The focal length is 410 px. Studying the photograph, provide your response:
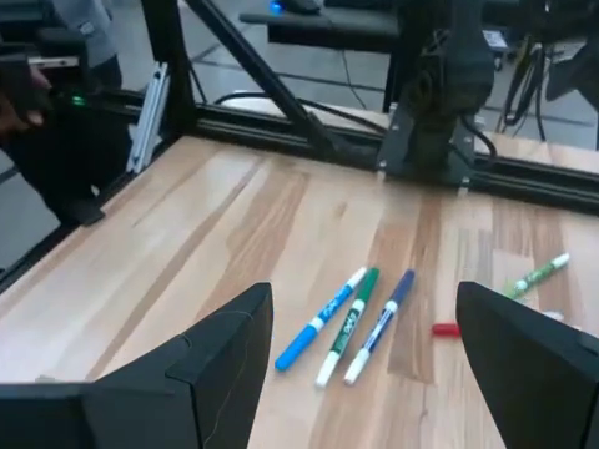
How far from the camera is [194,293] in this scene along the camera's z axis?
0.40 metres

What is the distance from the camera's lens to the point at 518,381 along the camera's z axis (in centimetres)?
7.4

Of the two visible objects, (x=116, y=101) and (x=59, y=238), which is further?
(x=116, y=101)

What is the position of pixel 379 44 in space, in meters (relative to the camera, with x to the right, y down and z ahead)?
(0.175, -0.389, 0.860)

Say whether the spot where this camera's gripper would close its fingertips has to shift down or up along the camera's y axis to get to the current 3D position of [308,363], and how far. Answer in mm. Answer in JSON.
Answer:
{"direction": "down", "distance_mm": 98}

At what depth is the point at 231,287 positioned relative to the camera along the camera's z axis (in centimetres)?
40.1

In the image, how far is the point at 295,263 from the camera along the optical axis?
1.390 ft

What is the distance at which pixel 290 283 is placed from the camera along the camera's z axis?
403 mm

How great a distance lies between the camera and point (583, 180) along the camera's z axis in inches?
20.03

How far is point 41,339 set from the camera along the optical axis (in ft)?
1.17

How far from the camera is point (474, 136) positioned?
56.1cm

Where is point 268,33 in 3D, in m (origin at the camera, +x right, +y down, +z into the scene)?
(-0.066, -0.424, 0.900)

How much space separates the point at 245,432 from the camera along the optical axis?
84 mm

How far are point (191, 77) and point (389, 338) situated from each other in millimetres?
485

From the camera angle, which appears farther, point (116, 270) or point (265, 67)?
point (265, 67)

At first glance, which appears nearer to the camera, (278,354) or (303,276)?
(278,354)

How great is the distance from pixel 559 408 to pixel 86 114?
29.61 inches

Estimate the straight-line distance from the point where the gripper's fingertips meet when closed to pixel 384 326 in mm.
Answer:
266

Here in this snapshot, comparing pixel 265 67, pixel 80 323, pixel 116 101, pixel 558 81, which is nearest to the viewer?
pixel 558 81

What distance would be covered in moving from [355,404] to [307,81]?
2250 millimetres

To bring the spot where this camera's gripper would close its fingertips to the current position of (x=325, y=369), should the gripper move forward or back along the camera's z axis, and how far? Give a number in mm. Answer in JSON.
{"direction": "forward", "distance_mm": 217}

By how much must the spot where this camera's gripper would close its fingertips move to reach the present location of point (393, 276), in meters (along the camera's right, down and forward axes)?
(0.080, 0.034, 0.303)

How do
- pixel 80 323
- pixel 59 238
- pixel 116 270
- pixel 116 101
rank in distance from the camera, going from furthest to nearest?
1. pixel 116 101
2. pixel 59 238
3. pixel 116 270
4. pixel 80 323

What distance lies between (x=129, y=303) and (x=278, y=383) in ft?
0.54

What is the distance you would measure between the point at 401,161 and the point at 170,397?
506mm

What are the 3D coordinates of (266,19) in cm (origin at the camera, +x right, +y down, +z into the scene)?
(-7.0, -44.6, 88.1)

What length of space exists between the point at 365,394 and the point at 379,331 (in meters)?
0.06
